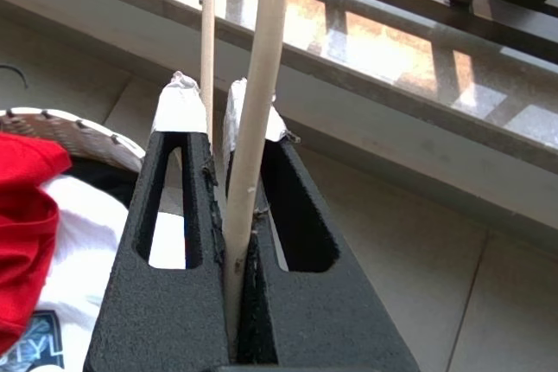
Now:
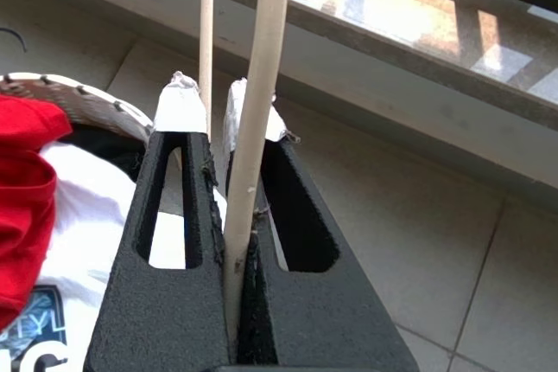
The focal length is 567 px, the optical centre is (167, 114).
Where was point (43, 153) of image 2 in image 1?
[43, 185]
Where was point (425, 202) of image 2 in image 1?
[411, 234]
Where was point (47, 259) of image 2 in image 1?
[46, 285]
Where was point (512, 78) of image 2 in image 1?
[488, 114]
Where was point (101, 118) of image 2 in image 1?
[98, 151]
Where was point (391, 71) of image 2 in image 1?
[374, 107]
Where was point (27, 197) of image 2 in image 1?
[28, 226]
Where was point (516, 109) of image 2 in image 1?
[492, 143]
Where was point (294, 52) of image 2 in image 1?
[282, 89]
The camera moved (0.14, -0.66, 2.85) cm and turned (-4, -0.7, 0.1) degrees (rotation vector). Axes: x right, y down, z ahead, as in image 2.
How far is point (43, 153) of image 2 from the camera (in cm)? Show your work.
Same point in image 1: (43, 185)
Lens distortion: small
Corrected for the turn = (43, 185) rotated by (4, 0.7, -0.1) degrees = (51, 145)
Shift in x = 51 - 43 = 8 px, too small to triangulate
Depth ~ 48.7 cm
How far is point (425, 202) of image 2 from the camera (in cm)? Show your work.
Same point in image 1: (411, 234)
Lens distortion: small
Corrected for the turn = (411, 234) rotated by (4, 0.7, -0.1) degrees = (416, 193)
Shift in x = 416 - 425 = -9 px, too small to triangulate
Depth ~ 77.7 cm
